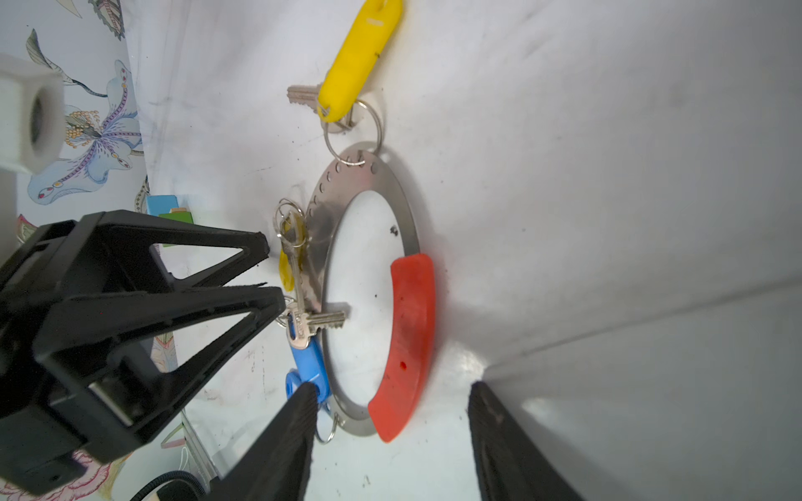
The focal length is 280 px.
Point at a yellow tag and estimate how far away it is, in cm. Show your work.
Location: (341, 84)
Edge pixels: (340, 49), (373, 66)
Span in pixels = sqrt((373 - 340)^2 + (66 - 49)^2) = 37 px
Actual span: about 1.4 cm
Depth = focal length * actual span / span in pixels = 280 * 1.4 / 37 = 10.6 cm
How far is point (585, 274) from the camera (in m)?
0.07
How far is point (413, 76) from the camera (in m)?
0.10
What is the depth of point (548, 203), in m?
0.07
